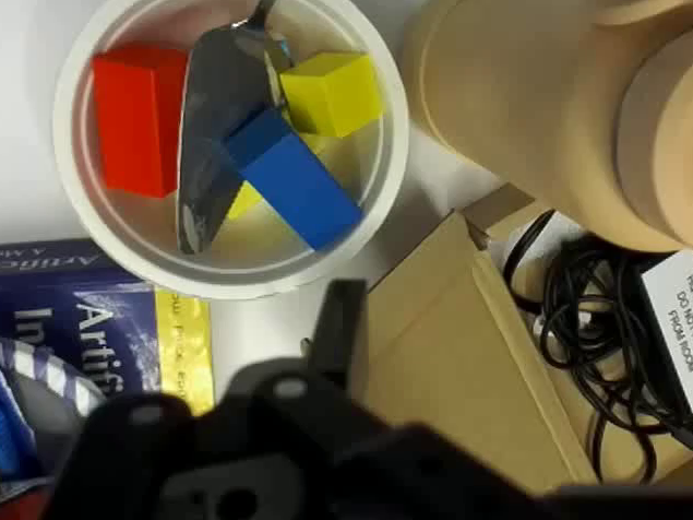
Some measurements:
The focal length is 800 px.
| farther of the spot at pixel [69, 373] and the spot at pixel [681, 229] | The spot at pixel [69, 373]. |
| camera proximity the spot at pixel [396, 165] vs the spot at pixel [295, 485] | The spot at pixel [295, 485]. |
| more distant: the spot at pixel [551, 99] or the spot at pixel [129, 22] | The spot at pixel [129, 22]. |
